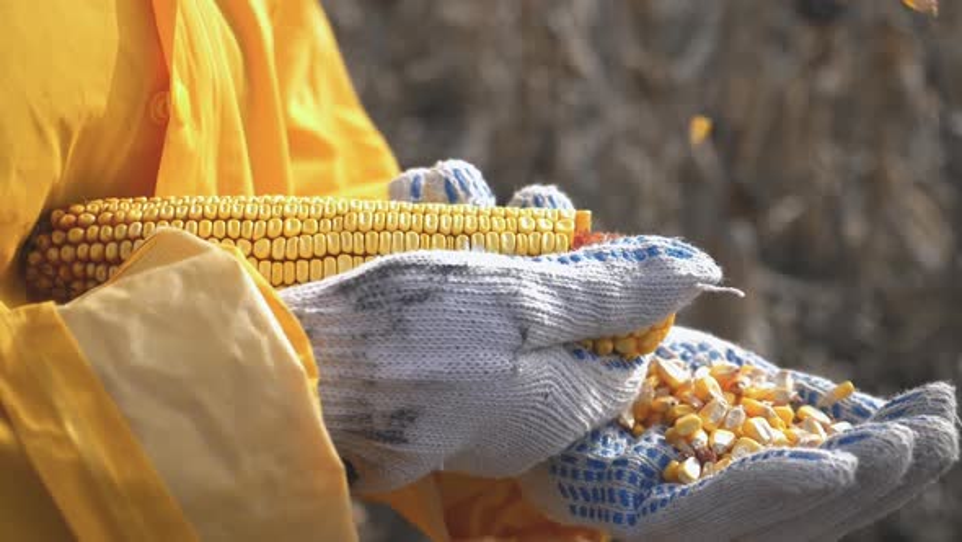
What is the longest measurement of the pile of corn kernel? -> Roughly 93 mm.
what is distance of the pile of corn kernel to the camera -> Roughly 706 mm.
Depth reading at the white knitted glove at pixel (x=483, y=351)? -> Roughly 659 mm.
